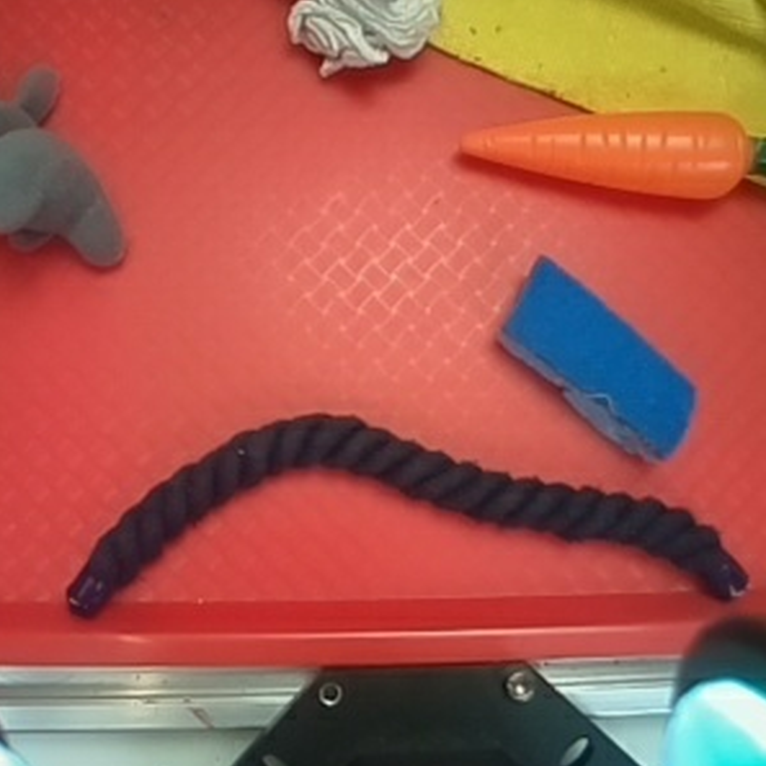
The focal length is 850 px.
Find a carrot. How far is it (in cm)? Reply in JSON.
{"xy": [666, 156], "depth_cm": 28.3}
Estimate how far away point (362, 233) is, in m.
0.30
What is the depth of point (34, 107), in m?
0.29
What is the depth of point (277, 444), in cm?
28.1
